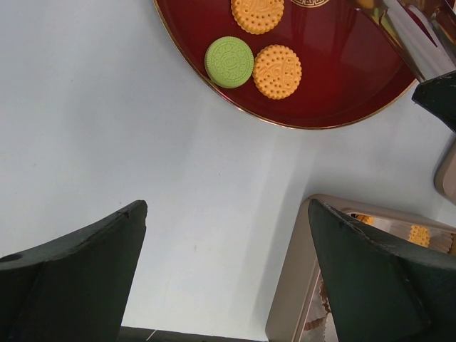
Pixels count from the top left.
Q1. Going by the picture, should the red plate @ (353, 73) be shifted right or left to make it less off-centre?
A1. left

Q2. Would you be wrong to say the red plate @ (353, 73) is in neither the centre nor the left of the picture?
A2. no

